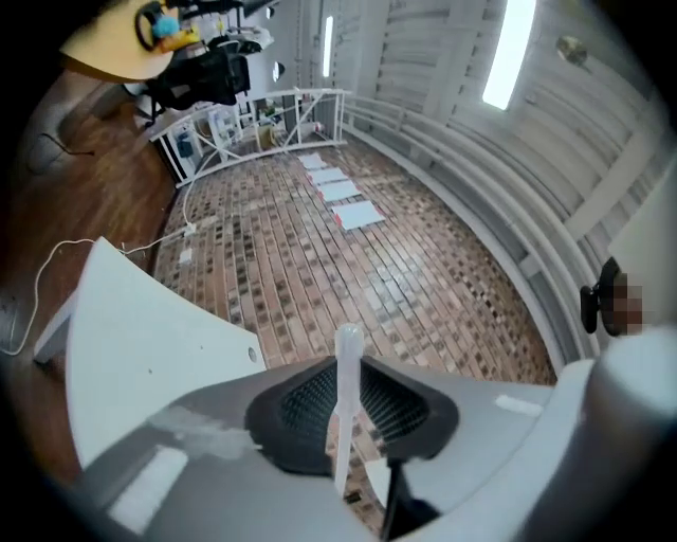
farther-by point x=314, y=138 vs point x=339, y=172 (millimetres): 369
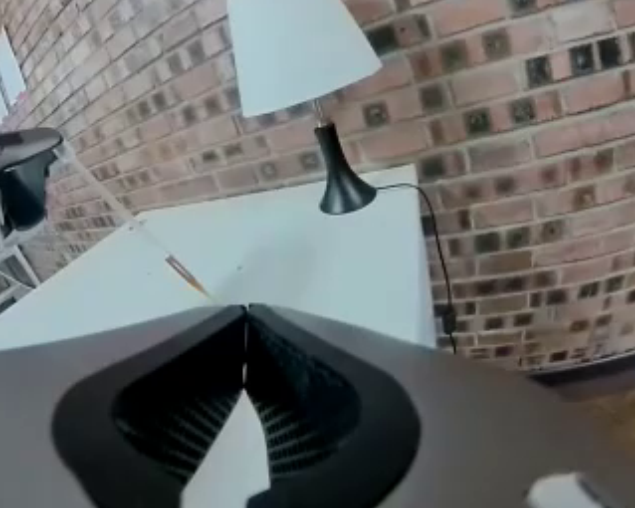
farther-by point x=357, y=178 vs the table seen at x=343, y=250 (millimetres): 74
